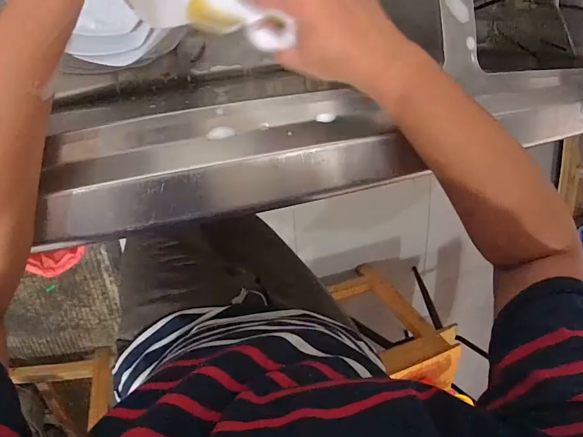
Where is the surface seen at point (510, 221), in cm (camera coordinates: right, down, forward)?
(17.8, 0.7, 29.5)

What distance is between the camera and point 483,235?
0.327 meters

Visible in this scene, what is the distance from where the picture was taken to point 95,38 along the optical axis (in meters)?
0.405

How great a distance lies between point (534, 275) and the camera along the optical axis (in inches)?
12.10

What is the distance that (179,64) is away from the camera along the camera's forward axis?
0.515 metres

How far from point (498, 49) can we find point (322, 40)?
54.0 centimetres

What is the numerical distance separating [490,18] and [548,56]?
0.174m

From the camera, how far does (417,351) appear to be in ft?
3.771

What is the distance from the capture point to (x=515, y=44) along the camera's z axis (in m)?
0.614

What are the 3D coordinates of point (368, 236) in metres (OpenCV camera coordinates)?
(0.306, 0.075, 1.590)

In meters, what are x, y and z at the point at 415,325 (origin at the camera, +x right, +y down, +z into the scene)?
(0.410, 0.348, 1.253)

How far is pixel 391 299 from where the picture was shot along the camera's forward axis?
133.7 centimetres

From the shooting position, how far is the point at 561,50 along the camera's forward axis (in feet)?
2.067

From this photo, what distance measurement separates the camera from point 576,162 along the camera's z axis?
1.777 m
